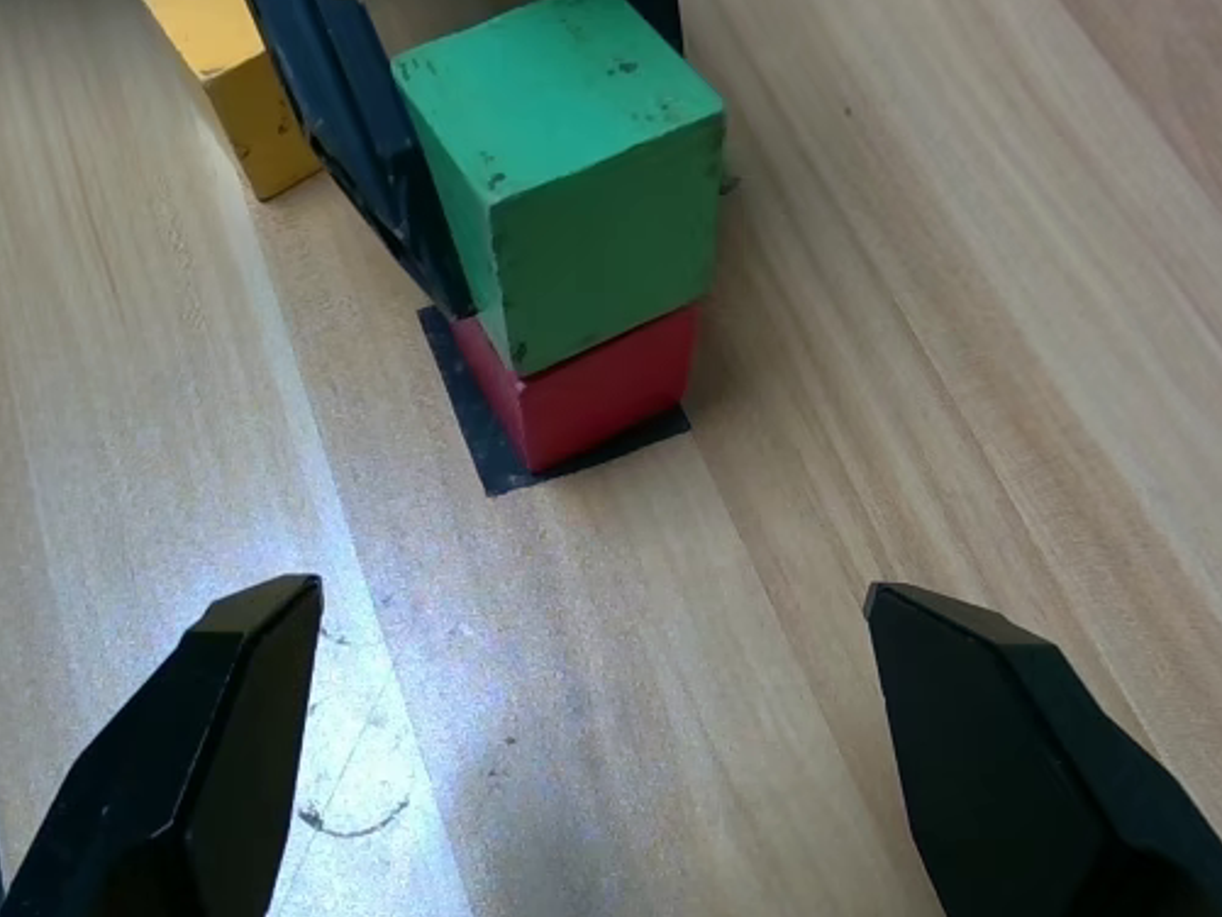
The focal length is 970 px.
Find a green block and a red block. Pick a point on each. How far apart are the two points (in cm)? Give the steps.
Green block: pixel (567, 128), depth: about 14.5 cm
Red block: pixel (557, 413), depth: about 19.7 cm
Offset in the image plane: about 3.5 cm
Depth offset = 19.7 - 14.5 = 5.2 cm
Straight-line distance = sqrt(offset in the image plane^2 + depth offset^2) = sqrt(3.5^2 + 5.2^2) = 6.3 cm
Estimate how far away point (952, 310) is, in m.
0.223
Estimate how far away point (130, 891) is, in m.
0.076
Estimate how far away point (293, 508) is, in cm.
22.1
